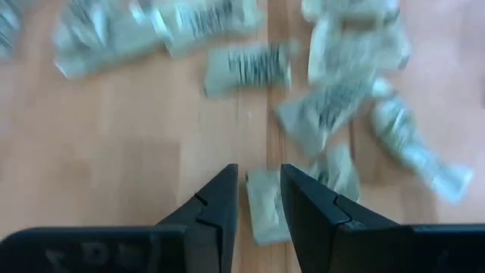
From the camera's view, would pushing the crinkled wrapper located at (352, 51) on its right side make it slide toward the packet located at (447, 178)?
no
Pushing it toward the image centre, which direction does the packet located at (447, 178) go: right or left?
left
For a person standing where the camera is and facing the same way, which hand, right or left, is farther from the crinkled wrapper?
left
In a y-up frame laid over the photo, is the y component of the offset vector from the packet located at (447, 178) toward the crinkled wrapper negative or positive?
positive
